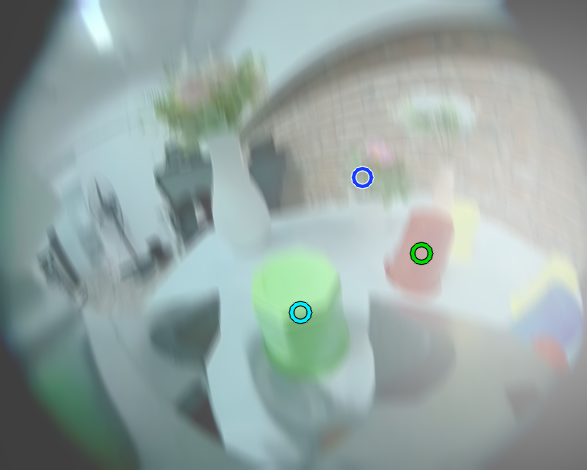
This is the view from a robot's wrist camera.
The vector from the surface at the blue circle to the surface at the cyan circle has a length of 23 cm.
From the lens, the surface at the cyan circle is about 6 cm away.
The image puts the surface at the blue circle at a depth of 21 cm.
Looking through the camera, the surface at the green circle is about 10 cm away.
